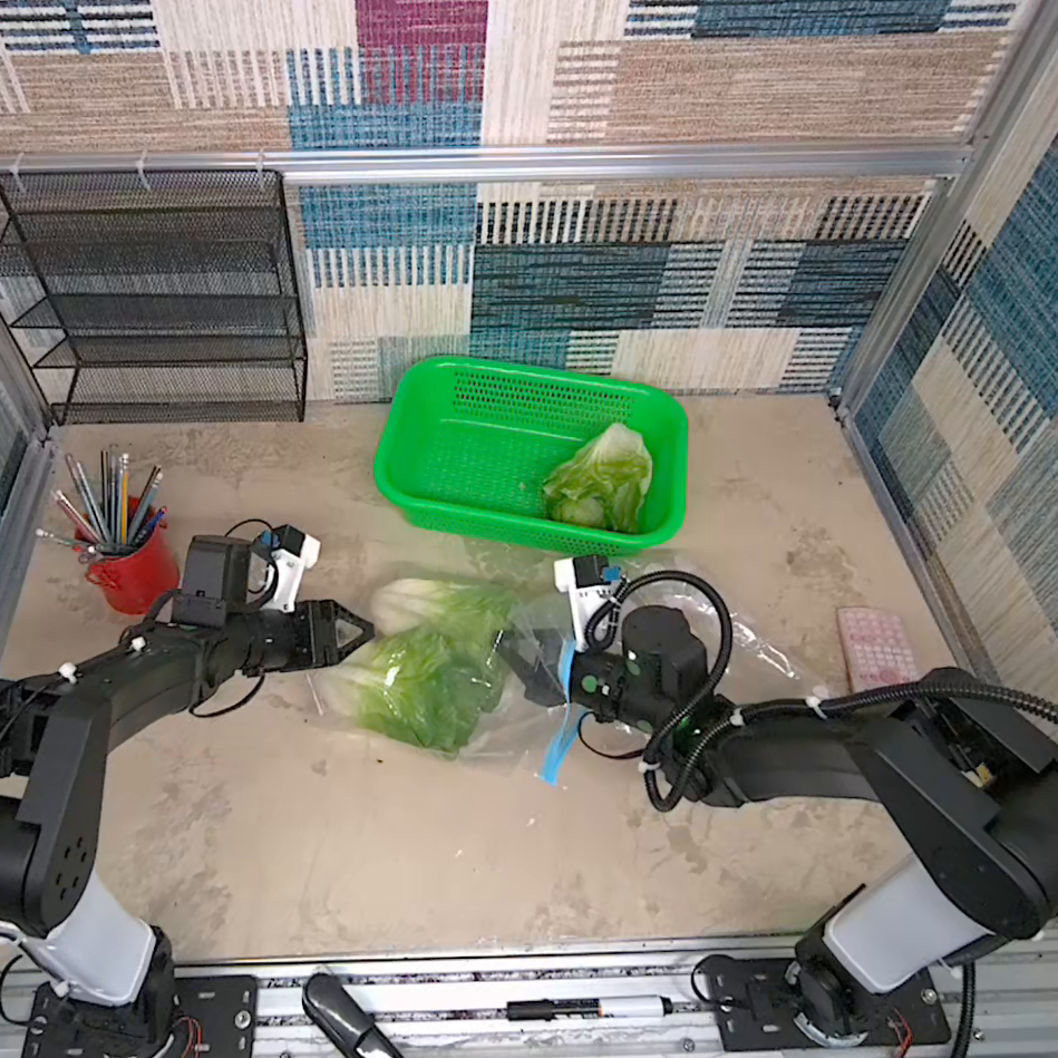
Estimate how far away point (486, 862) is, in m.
0.835
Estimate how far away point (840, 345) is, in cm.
120.0
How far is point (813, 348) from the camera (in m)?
1.202
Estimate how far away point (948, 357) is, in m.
1.040
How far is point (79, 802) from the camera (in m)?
0.478
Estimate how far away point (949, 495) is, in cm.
104.8
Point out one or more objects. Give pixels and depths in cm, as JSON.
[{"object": "black handheld device on rail", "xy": [326, 995], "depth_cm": 70.7}, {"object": "black wire mesh shelf", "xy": [132, 294], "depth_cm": 110.8}]
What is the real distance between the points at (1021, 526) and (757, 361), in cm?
41.2
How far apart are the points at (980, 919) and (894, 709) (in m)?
0.119
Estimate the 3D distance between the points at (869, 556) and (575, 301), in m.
0.499
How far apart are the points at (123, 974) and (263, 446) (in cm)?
70.7
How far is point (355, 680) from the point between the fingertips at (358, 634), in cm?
6.6
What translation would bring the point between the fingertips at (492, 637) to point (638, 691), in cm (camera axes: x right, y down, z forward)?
11.3, 2.2, -14.5
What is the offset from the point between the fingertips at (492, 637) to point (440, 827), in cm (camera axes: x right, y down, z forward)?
-5.4, 18.5, -3.4
